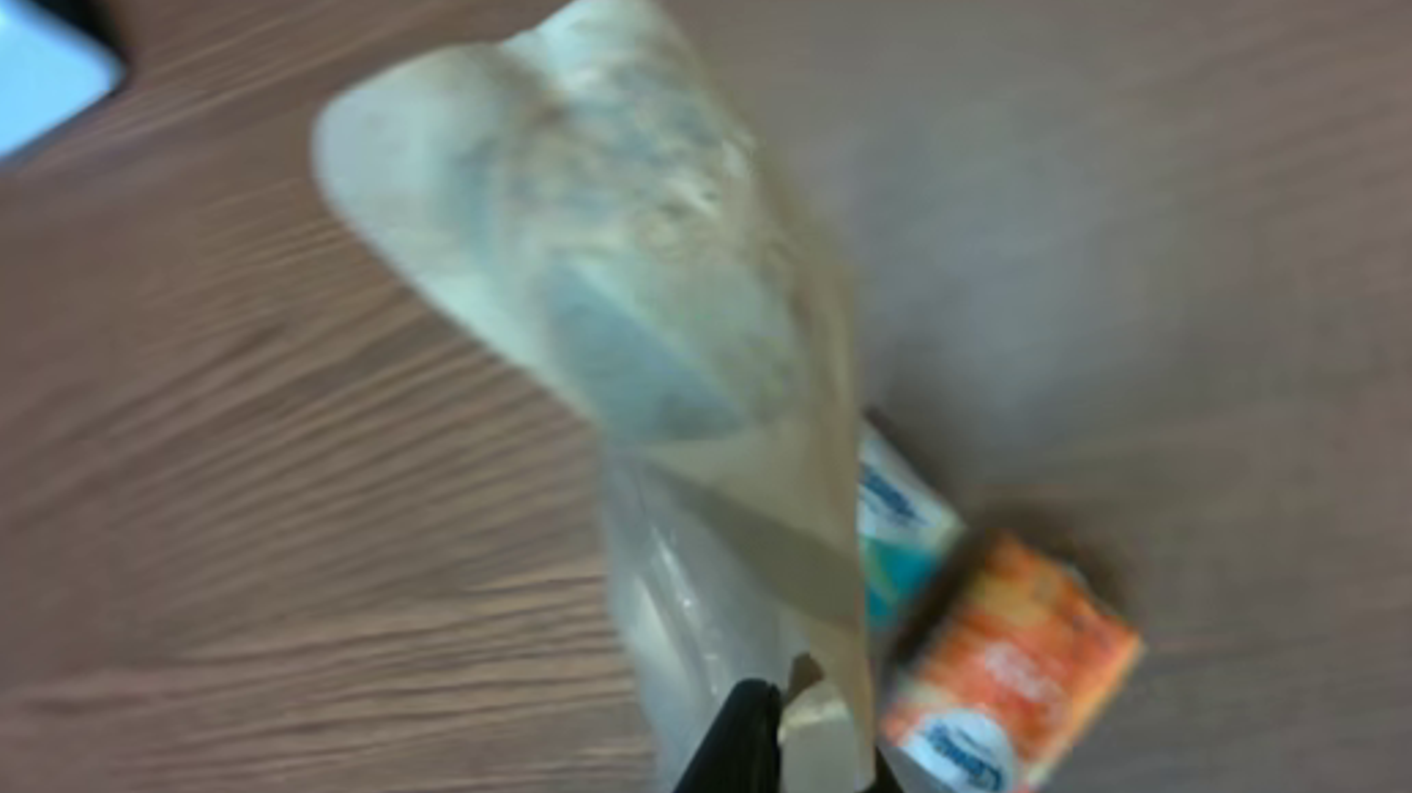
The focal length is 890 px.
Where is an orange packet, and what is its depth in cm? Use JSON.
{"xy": [1019, 671], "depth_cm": 25.9}
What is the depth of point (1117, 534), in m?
0.284
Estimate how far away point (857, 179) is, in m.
0.302
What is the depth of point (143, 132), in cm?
36.7
